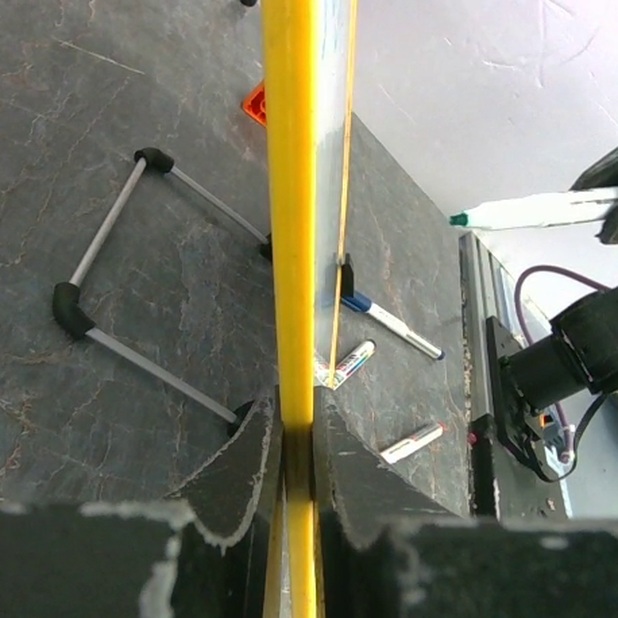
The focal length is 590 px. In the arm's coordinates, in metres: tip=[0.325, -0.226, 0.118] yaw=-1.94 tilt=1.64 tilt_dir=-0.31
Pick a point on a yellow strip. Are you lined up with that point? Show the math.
Yellow strip: at (296, 165)
Going straight down, the gripper lands at: (98, 543)
Gap right in the image ~ -0.051 m, after correcting for the viewing angle (in raw pixels, the point is right of the landing spot)
Gap up in the image ~ -0.022 m, after correcting for the viewing angle (in raw pixels, the point is above the landing spot)
Image right, in the arm's axes = (cos(yaw), sin(yaw)) = (cos(-1.94), sin(-1.94)) = (-0.361, -0.933)
Image up, in the arm's axes = (-sin(yaw), cos(yaw)) = (0.933, -0.361)
Move = gap right * image right + gap up * image up = -0.051 * (-0.361, -0.933) + (-0.022) * (0.933, -0.361) = (-0.002, 0.056) m
Target = tip + move = (0.325, -0.226) + (-0.002, 0.056) = (0.323, -0.170) m
Distance to move = sqrt((-0.002)**2 + 0.056**2) = 0.056 m
Lined up (within 0.02 m)? 0.056 >= 0.02, so no
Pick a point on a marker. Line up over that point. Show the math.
Marker: at (359, 304)
Going straight down, the gripper lands at: (98, 543)
Gap right in the image ~ 0.152 m
Gap up in the image ~ 0.231 m
Image right, in the arm's axes = (cos(yaw), sin(yaw)) = (cos(-1.94), sin(-1.94)) = (-0.361, -0.933)
Image up, in the arm's axes = (-sin(yaw), cos(yaw)) = (0.933, -0.361)
Move = gap right * image right + gap up * image up = 0.152 * (-0.361, -0.933) + 0.231 * (0.933, -0.361) = (0.161, -0.225) m
Target = tip + move = (0.325, -0.226) + (0.161, -0.225) = (0.486, -0.451) m
Distance to move = sqrt(0.161**2 + (-0.225)**2) = 0.277 m
Already lined up (within 0.02 m)? 0.277 >= 0.02, so no
